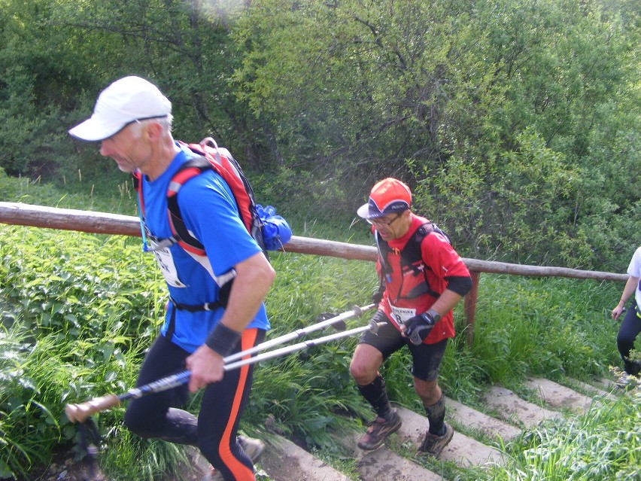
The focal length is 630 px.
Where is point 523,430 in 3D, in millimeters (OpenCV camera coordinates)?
(1286, 1203, 4020)

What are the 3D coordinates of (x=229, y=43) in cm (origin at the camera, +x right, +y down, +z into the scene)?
(-211, -454, 1461)

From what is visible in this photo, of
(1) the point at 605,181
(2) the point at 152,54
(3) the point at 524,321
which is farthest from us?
(2) the point at 152,54

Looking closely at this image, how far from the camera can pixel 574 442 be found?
3.31 metres

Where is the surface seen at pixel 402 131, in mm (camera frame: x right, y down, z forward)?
(1408, -1864, 10828)

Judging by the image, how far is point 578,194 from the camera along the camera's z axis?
10234 millimetres

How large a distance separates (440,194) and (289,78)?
142 inches

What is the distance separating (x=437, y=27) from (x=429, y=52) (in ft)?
1.43

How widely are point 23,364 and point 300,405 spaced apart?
1747 millimetres

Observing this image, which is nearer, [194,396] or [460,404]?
[194,396]

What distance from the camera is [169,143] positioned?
2.36 m

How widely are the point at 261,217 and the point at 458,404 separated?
309 centimetres

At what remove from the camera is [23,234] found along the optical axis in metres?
4.22

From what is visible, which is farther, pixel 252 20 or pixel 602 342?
pixel 252 20

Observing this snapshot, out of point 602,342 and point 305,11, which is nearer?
point 602,342

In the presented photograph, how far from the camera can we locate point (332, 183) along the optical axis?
444 inches

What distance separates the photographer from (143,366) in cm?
278

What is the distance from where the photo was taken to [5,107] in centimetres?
1675

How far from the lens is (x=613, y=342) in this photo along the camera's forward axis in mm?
7570

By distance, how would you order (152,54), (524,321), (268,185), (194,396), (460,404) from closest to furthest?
(194,396) < (460,404) < (524,321) < (268,185) < (152,54)

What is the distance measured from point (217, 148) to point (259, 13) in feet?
32.8

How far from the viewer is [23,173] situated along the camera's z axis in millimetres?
16328

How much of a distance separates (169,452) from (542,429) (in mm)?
2233
